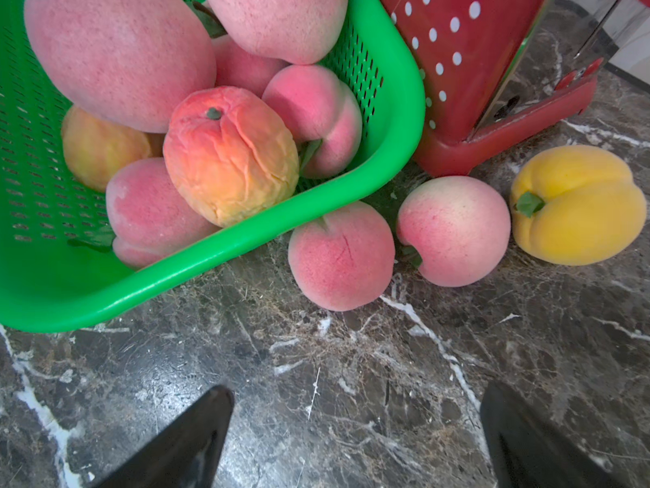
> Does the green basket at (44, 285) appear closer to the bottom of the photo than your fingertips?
No.
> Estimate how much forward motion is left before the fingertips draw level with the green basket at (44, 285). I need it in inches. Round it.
Roughly 2in.
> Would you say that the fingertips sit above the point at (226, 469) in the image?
Yes.
